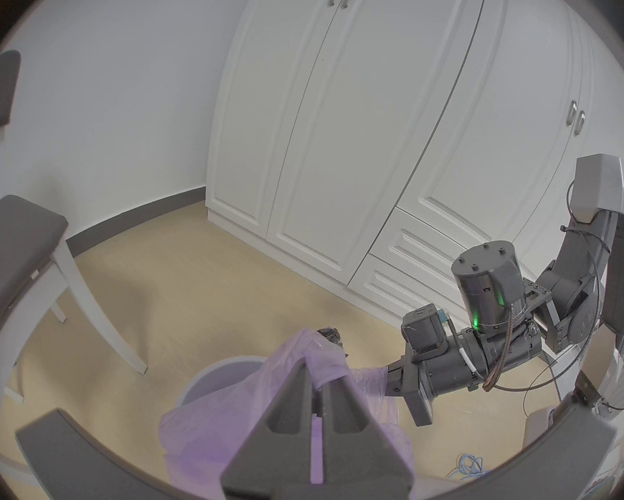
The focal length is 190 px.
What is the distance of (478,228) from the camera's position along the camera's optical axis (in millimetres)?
457

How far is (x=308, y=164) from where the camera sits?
1.963 ft

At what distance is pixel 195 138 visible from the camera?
0.80 m

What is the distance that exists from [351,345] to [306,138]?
2.371ft

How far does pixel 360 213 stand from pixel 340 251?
0.16 m

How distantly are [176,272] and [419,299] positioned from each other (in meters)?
0.92

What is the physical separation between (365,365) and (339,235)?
1.518 feet

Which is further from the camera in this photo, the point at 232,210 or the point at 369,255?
the point at 232,210

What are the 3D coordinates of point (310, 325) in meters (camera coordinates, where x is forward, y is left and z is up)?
(0.637, 0.004, -0.267)

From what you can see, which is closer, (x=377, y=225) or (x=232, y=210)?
(x=377, y=225)

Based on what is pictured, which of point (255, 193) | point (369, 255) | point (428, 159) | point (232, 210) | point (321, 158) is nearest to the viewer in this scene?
point (428, 159)

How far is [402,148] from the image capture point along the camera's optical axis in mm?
466

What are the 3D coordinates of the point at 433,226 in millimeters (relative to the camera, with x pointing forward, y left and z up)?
(516, -373, 76)

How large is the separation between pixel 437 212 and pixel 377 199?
18.7 centimetres

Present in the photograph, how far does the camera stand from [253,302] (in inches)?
25.18

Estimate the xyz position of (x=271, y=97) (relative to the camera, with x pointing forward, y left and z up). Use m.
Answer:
(0.534, 0.136, 0.523)

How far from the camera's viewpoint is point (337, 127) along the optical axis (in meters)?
0.51

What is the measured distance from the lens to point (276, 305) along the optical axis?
66.2 centimetres

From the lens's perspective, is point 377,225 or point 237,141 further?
point 237,141

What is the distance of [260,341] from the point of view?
52.8cm

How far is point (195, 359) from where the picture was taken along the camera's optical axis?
41.4 centimetres

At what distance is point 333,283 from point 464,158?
2.086 ft

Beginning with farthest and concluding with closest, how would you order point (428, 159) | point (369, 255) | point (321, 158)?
point (369, 255) → point (321, 158) → point (428, 159)
